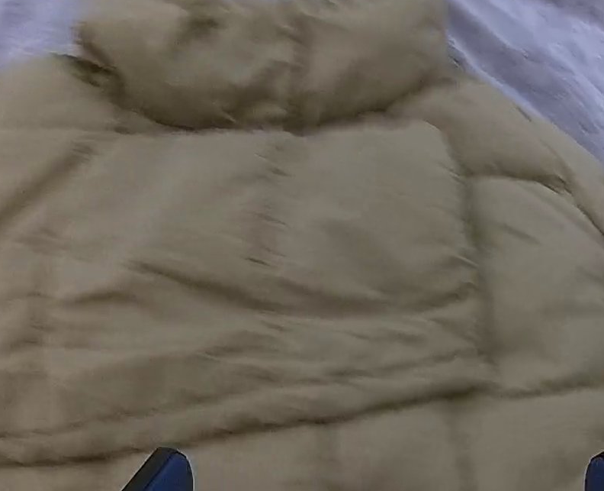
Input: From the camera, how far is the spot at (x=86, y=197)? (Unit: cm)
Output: Close to 19.9 cm.
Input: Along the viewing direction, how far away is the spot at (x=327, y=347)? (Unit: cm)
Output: About 18.1 cm from the camera.
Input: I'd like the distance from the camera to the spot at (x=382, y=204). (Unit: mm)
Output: That's 211 mm.
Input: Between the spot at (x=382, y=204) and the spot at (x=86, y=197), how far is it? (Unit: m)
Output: Roughly 0.135 m in a straight line.
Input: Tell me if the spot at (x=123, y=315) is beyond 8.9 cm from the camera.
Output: Yep.
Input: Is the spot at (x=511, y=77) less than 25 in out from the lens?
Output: Yep.
